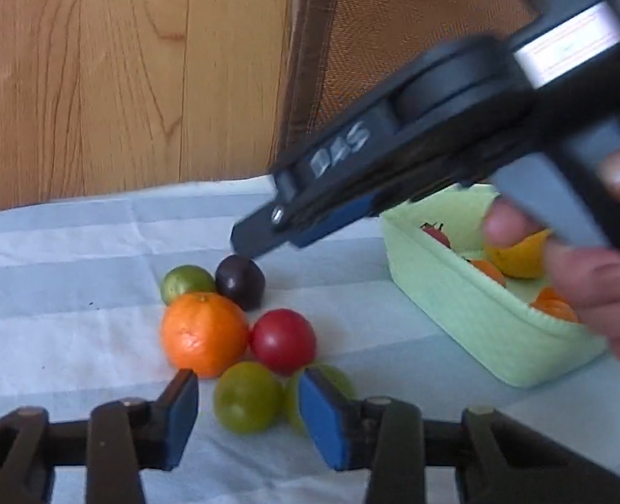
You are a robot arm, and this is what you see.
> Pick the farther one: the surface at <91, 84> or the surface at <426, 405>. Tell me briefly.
The surface at <91, 84> is the more distant one.
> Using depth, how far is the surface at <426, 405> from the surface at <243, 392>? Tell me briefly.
That's roughly 3.5 inches.
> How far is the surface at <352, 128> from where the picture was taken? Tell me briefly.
I'd say 5.2 inches.
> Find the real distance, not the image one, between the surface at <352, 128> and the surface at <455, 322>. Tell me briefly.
Looks like 5.8 inches.
